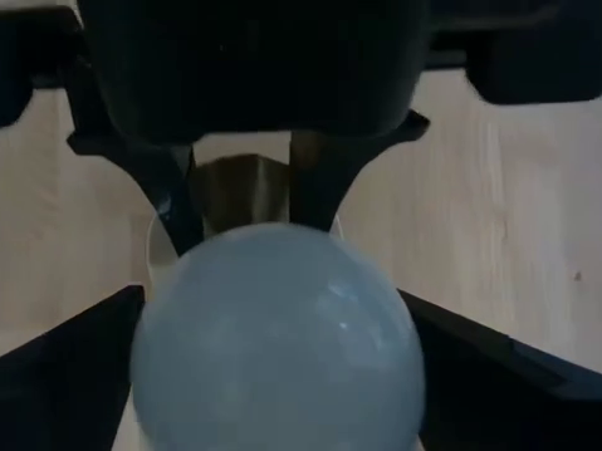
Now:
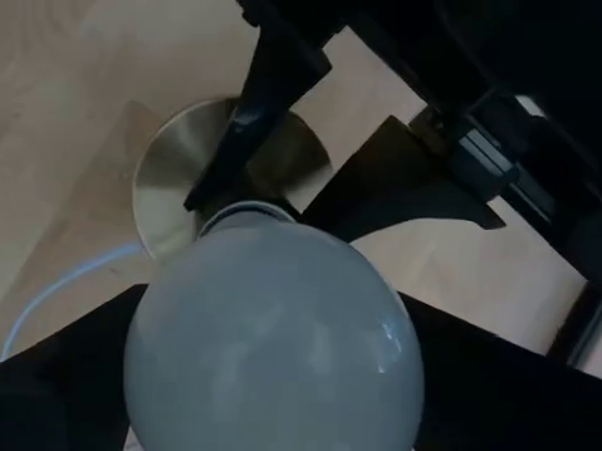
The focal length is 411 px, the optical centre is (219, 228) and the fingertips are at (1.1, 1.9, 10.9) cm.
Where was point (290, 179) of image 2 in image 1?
[279, 202]
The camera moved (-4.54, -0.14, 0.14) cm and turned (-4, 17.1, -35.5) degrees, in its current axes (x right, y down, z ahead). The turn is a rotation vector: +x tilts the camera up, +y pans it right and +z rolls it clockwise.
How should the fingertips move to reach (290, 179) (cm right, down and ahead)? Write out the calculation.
Same point in image 1: (279, 202)
Lens distortion: small
With the camera's turn undone = (279, 202) rotated by (4, -17.1, 35.5) degrees = (176, 178)
Parallax in x = 176 - 290 = -114 px
Pixels from centre = 176 - 219 = -43 px
Depth = (focal length · move right - pixels from centre · move ahead) / parallax = (411 · (-4.54) - (-43) · 0.14) / (-114) = (-1865.94 - (-6.02)) / (-114) = -1859.92 / (-114) = 16.3 cm
Right of the camera = (x - centre x) · depth / focal length = (290 - 219) · 16.3 / 411 = 2.8 cm
Down from the camera = (y - centre y) · depth / focal length = (179 - 228) · 16.3 / 411 = -1.9 cm
Offset = (right, down, depth) - fingertips = (2.8, -1.9, 16.3) - (1.1, 1.9, 10.9) = (1.7, -3.8, 5.4) cm
Between the fingers? no
